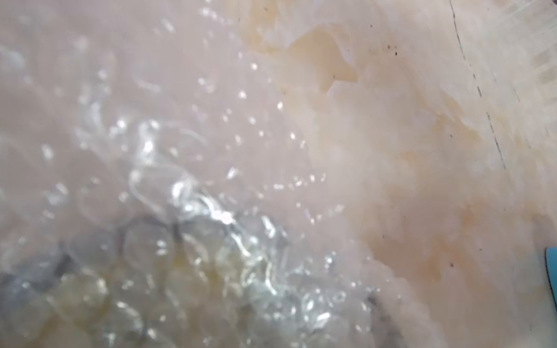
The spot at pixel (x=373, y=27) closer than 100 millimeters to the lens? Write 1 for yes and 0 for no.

0

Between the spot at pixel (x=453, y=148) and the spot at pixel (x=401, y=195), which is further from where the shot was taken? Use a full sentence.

Comparing the spot at pixel (x=401, y=195) with the spot at pixel (x=453, y=148), the object at greater depth is the spot at pixel (x=453, y=148).

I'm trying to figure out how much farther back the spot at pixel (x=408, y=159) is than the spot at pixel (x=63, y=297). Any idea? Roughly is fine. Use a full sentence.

Measured from the camera, the spot at pixel (x=408, y=159) sits behind the spot at pixel (x=63, y=297) by 103 millimeters.

